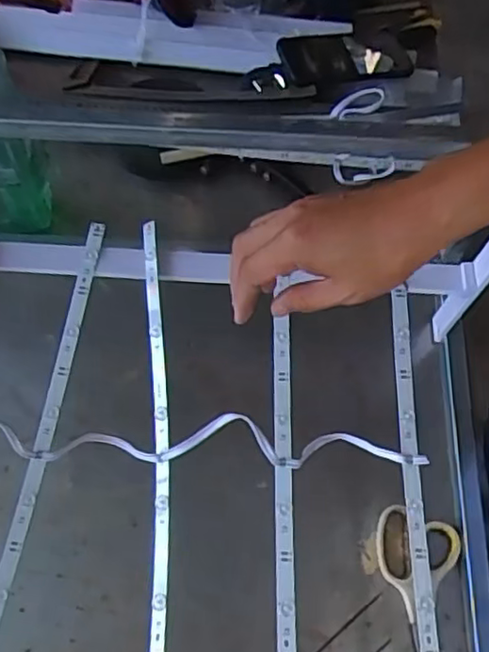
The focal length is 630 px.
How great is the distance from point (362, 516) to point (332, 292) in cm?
28.4

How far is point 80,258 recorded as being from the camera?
586mm

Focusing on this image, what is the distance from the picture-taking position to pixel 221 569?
579 mm

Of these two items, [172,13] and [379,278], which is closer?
[379,278]

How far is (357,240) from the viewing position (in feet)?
1.324

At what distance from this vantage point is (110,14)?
821mm

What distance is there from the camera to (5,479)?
23.84 inches

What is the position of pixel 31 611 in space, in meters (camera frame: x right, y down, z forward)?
(-0.191, 0.256, 0.540)

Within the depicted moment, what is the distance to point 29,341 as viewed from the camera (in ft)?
2.160

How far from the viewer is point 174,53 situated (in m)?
0.812

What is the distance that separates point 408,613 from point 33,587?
1.122ft

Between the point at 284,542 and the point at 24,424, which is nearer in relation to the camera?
the point at 284,542

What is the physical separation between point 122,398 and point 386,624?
333mm

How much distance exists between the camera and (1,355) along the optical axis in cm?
64.8

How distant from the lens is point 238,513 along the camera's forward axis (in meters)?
0.599

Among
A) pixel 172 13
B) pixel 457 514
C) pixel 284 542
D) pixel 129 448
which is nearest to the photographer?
pixel 284 542

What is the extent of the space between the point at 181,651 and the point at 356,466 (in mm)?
244

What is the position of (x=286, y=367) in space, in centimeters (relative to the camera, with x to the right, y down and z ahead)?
(3.7, 3.8, 55.6)

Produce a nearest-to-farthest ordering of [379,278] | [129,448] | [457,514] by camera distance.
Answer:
1. [379,278]
2. [129,448]
3. [457,514]

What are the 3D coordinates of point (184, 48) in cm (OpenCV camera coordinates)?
(-7.6, -34.2, 81.1)

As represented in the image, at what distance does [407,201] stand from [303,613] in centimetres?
37.5

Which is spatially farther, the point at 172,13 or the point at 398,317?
the point at 172,13

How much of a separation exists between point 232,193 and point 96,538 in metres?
0.420
